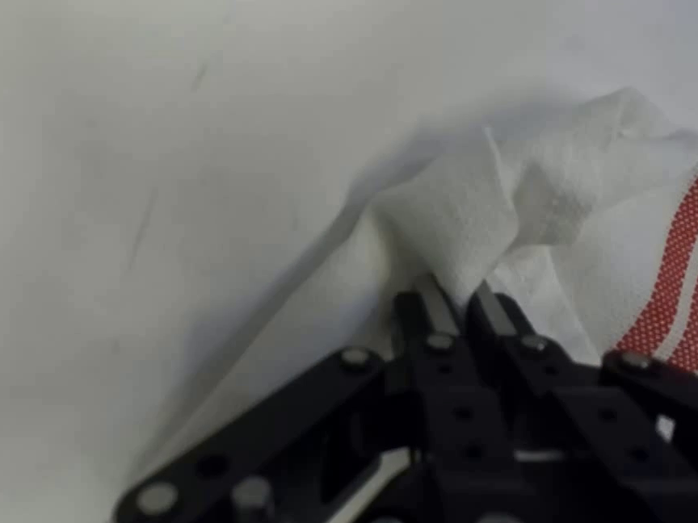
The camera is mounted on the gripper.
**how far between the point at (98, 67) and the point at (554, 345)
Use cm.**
13.7

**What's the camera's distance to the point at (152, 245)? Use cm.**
17.0

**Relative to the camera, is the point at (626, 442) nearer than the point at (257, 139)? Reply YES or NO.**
YES.

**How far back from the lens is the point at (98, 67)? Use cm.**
16.0

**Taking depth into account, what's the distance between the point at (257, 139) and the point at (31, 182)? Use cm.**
6.4

